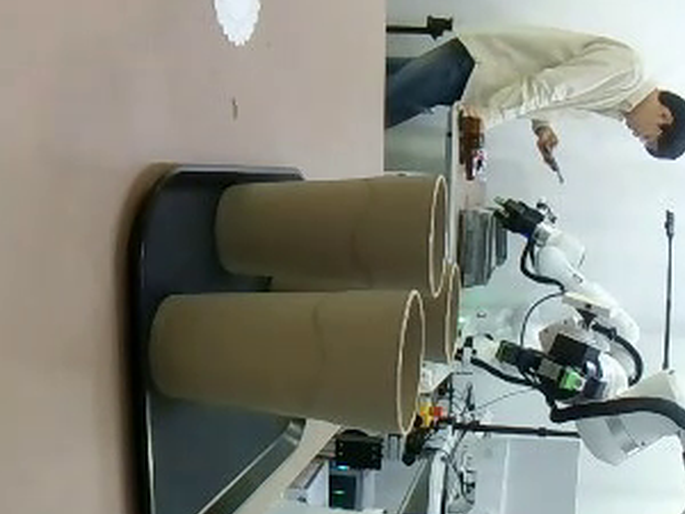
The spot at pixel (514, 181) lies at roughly 3.3 m from the camera.
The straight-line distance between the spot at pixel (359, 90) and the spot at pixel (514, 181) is 2.3 m.
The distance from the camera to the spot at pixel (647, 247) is 3.3 m.
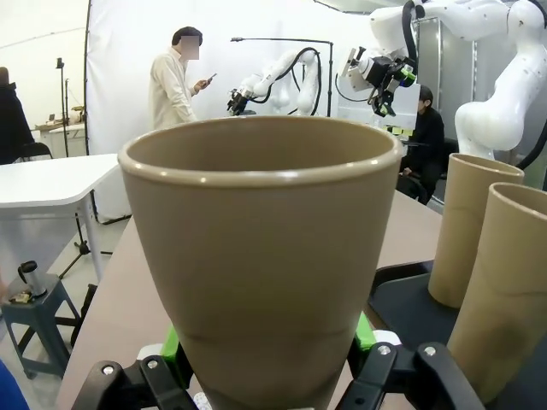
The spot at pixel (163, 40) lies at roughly 2.3 m from the camera.
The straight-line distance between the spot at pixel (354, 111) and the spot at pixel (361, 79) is 1.6 m.
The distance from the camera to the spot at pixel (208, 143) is 0.1 m.
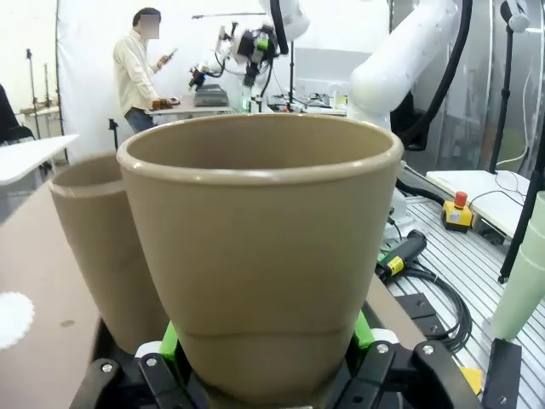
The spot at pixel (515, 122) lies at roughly 2.0 m from the camera.
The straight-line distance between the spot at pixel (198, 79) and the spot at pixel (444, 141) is 2.7 m.
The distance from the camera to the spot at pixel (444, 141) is 3.0 m.
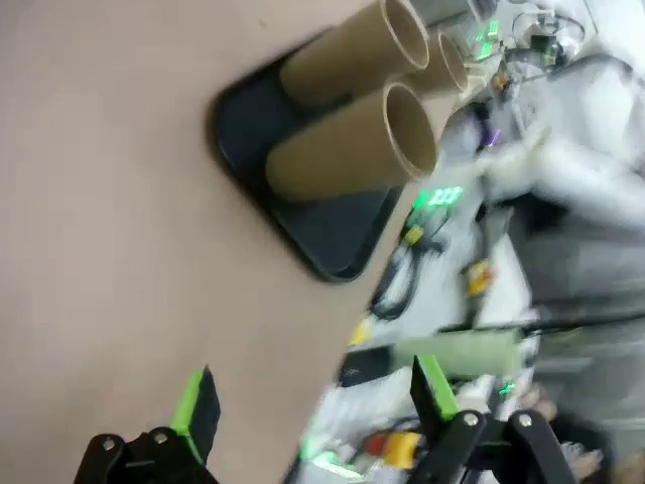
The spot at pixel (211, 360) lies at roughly 0.3 m from the camera.
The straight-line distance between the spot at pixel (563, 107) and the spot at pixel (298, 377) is 2.4 m.
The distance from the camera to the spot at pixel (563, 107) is 1.8 m.
